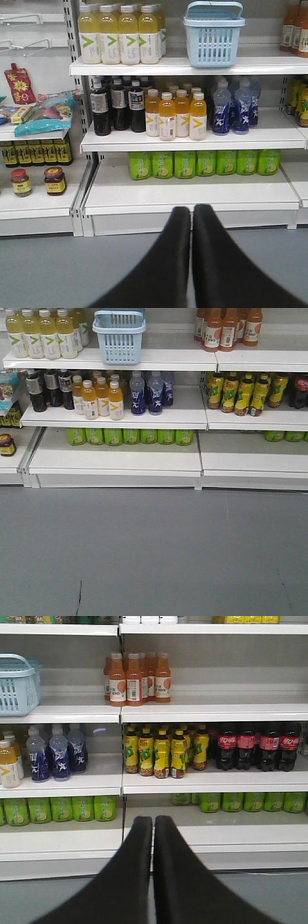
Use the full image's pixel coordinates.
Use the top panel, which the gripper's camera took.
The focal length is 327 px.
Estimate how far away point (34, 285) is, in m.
1.175
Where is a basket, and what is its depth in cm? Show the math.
Position in the image: (214, 38)
Edge pixels: (186, 34), (240, 34)
Size in pixels = 240 − 186 = 54 px
Actual size ≈ 17.7 cm
Distance from the camera = focal length × actual size ÷ size in pixels = 327 × 17.7 ÷ 54 = 107.2 cm
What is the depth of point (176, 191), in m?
1.427
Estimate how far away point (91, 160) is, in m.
1.616
